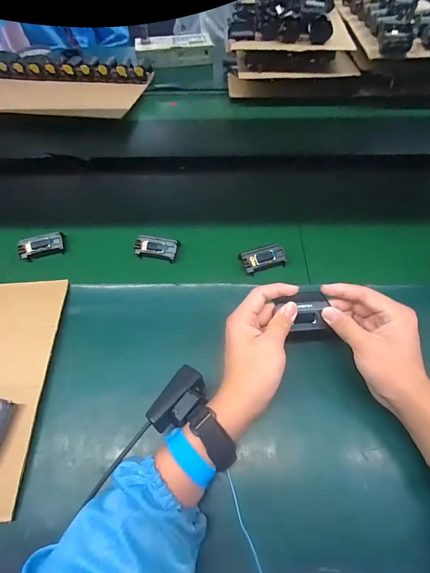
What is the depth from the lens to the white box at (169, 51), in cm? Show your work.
Edge pixels: (135, 52), (213, 46)
Real size parallel to the image plane ~ 23.4 cm
Size in pixels = sqrt((213 - 135)**2 + (52 - 46)**2) = 78 px
Focal length ~ 300 px
Depth = focal length * real size / size in pixels = 300 * 23.4 / 78 = 90.0 cm
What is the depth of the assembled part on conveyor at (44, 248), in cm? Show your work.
Edge pixels: (17, 251), (65, 241)
Real size parallel to the image plane ~ 8.3 cm
Size in pixels = sqrt((65 - 17)**2 + (251 - 241)**2) = 49 px
Depth = focal length * real size / size in pixels = 300 * 8.3 / 49 = 50.8 cm
